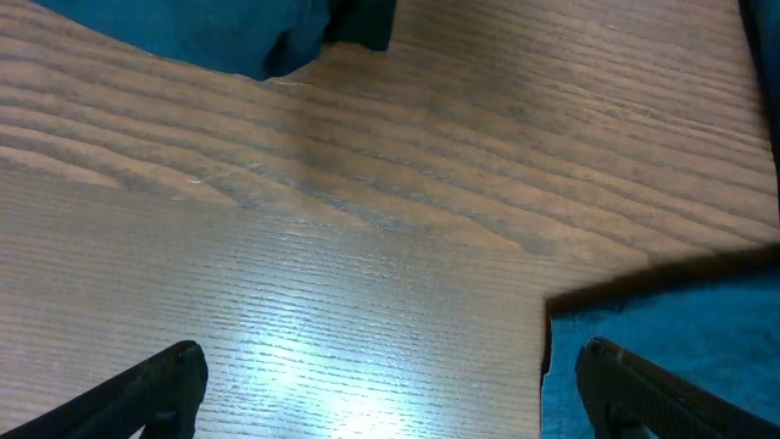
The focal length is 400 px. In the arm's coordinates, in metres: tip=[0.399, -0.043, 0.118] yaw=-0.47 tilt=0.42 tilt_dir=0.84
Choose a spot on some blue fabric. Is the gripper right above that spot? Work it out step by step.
Blue fabric: pixel (702, 328)
Where the gripper would land: (364, 270)
Gap right in the image ≈ 0.204 m
Gap up in the image ≈ -0.035 m
Image right, in the arm's axes = (cos(yaw), sin(yaw)) = (cos(-0.47), sin(-0.47)) = (0.892, -0.453)
Image up, in the arm's axes = (-sin(yaw), cos(yaw)) = (0.453, 0.892)
Move = gap right · image right + gap up · image up = 0.204 · (0.892, -0.453) + (-0.035) · (0.453, 0.892) = (0.166, -0.124) m
Target = tip + move = (0.399, -0.043) + (0.166, -0.124) = (0.565, -0.167) m
Length of the move = √(0.166² + (-0.124)²) = 0.207 m
Lined up (within 0.02 m)? 0.207 ≥ 0.02, so no
